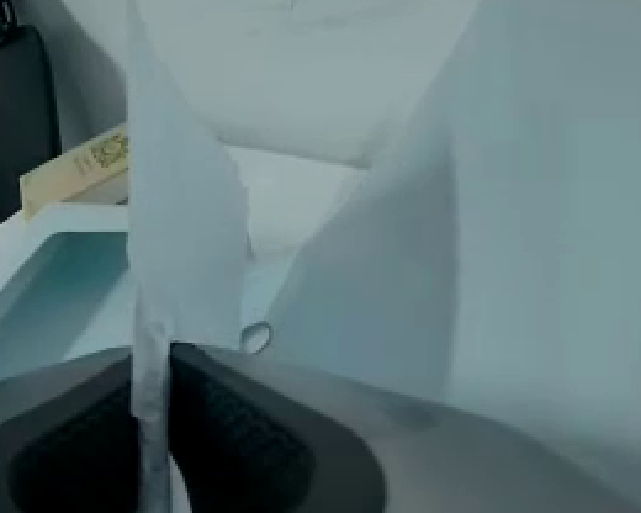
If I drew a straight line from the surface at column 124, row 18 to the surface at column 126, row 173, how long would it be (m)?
Looks like 0.279m.
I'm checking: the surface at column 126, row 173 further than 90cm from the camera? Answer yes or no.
no
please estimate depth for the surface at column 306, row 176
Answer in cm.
45.2cm from the camera.
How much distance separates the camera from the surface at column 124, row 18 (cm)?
Depth: 44.1cm.
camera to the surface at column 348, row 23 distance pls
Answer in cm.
34.4cm.
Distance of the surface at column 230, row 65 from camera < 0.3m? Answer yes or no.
no
